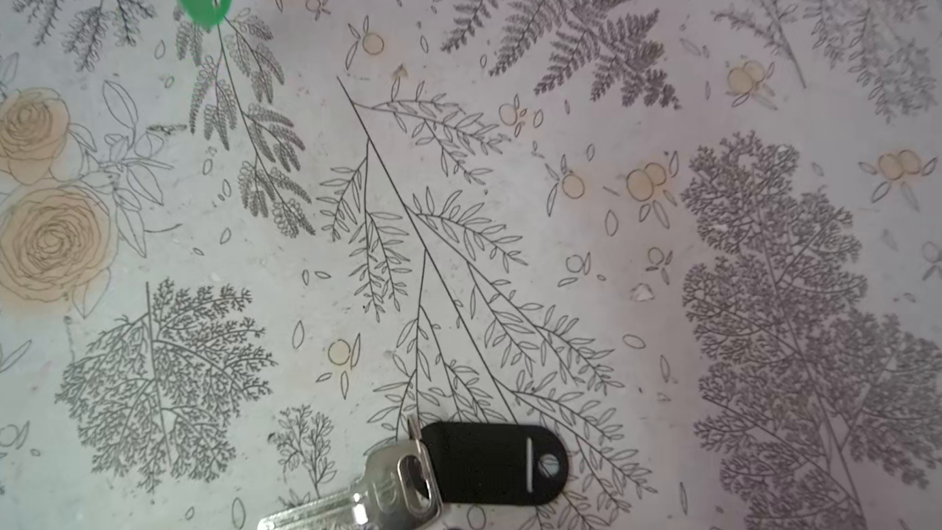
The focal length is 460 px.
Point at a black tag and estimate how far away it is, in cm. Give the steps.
Pixel: (497, 464)
Edges: (430, 462), (568, 466)
Size in the image = √((568 − 430)² + (466 − 462)²) = 138 px
Real size ≈ 4.2 cm
Distance from the camera = focal length × real size ÷ size in the image = 460 × 4.2 ÷ 138 = 14.0 cm
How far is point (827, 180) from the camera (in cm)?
16.6
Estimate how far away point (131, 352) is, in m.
0.143
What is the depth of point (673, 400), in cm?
14.7
